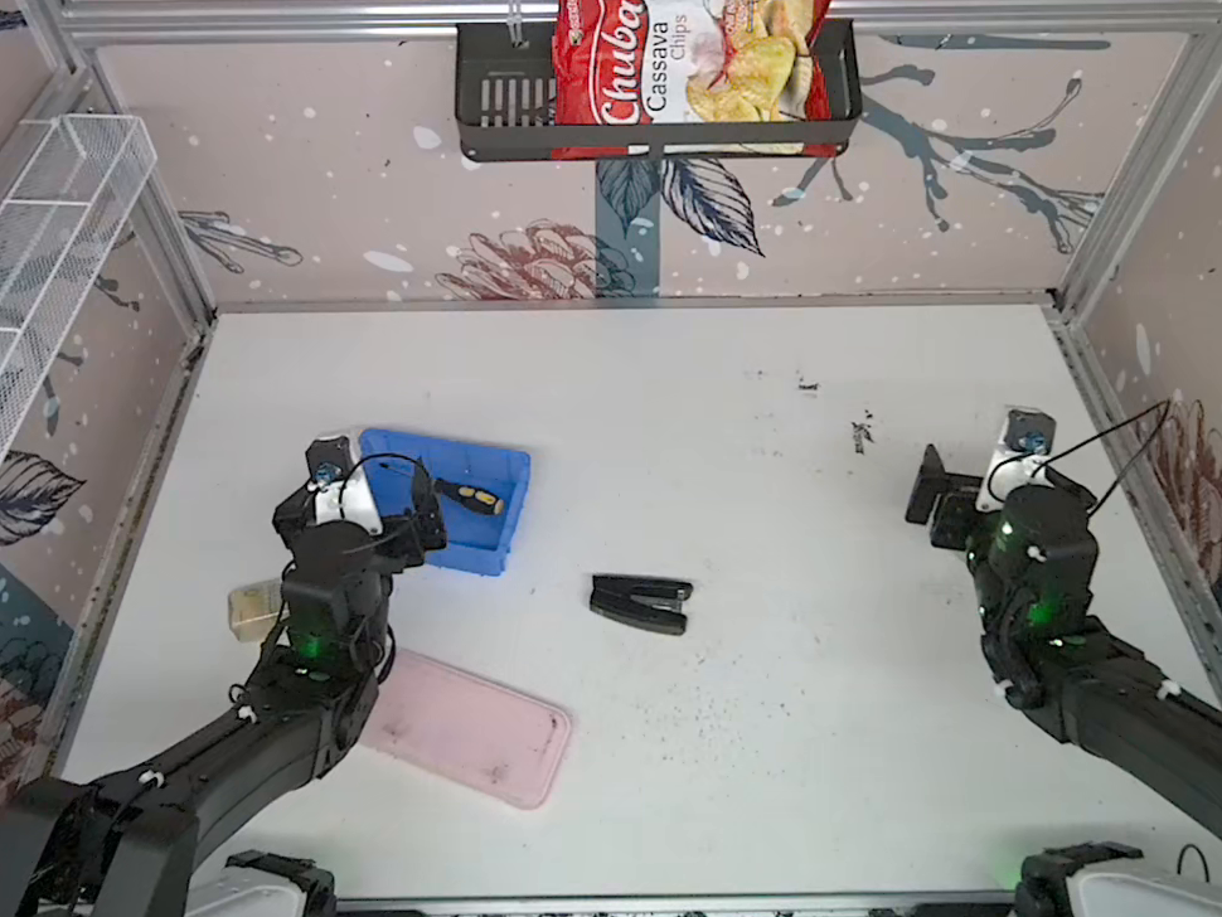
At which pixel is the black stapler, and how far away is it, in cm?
(656, 606), 93.3 cm
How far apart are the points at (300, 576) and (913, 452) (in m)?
0.725
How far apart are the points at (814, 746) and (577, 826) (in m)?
0.235
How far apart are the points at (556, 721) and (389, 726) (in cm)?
15.4
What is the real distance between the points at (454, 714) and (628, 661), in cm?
17.9
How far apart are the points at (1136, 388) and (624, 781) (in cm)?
81.2
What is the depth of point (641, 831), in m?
0.830
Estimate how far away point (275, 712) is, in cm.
60.7
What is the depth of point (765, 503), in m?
1.051
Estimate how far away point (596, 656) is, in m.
0.925
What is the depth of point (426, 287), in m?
1.260
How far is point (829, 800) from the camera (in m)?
0.830
